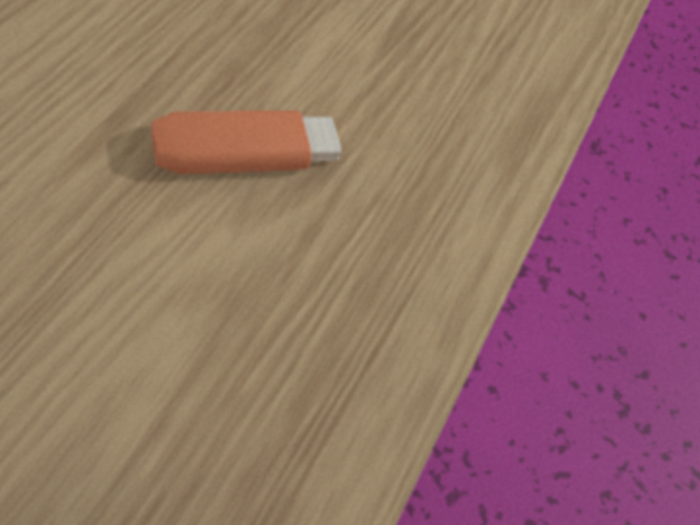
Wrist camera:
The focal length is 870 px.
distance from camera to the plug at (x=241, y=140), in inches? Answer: 9 inches
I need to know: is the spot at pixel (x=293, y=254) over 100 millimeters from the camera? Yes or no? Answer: yes
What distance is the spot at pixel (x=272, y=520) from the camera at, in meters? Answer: 0.19 meters
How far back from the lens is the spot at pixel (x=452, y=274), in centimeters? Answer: 23 centimeters
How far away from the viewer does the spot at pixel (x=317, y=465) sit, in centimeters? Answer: 19 centimeters
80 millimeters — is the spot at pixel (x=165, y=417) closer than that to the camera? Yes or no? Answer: no
